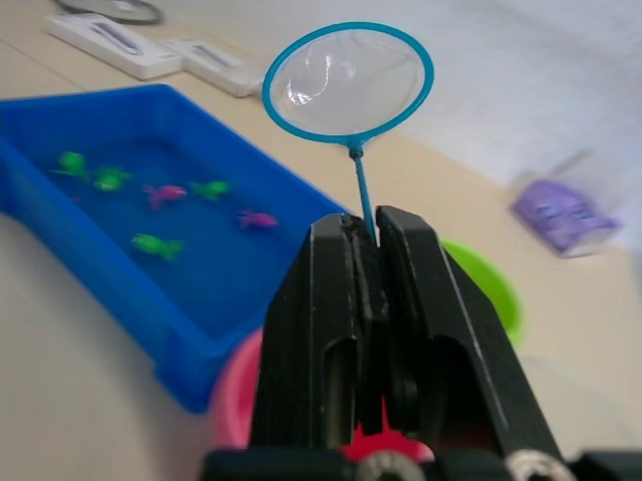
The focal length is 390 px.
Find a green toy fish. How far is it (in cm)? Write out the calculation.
Position in the image: (211, 190)
Endpoints: (195, 190), (228, 190)
Span in pixels = 228 − 195 = 33 px
Actual span ≈ 3.3 cm
Depth = focal length × actual span ÷ span in pixels = 390 × 3.3 ÷ 33 = 39.0 cm
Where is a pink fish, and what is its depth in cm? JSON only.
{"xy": [168, 192], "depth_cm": 37.8}
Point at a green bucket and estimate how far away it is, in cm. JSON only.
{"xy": [492, 281], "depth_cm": 38.6}
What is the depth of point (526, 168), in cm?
70.5
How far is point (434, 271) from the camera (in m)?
0.07
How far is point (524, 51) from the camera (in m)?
0.62
